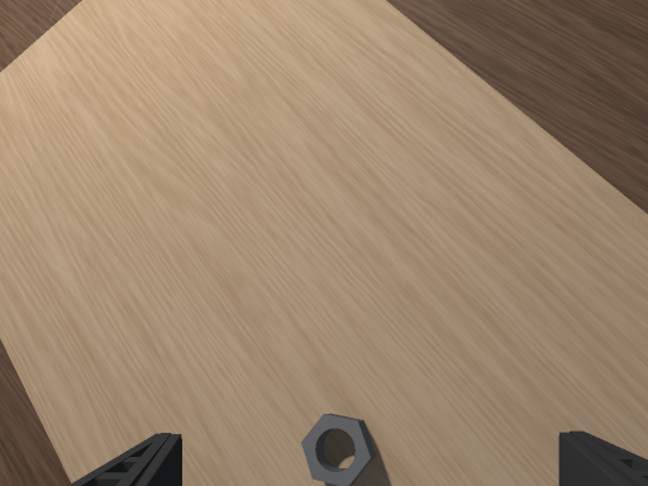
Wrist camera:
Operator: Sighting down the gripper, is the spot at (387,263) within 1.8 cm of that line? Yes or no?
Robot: no
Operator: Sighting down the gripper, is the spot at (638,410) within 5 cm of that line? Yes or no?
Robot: no
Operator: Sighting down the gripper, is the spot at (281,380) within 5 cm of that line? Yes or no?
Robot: yes
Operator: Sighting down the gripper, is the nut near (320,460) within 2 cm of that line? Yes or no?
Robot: no
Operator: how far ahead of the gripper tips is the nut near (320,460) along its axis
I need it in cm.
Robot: 10.9 cm in the pointing direction.
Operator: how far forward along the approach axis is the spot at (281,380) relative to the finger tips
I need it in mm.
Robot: Close to 134 mm.
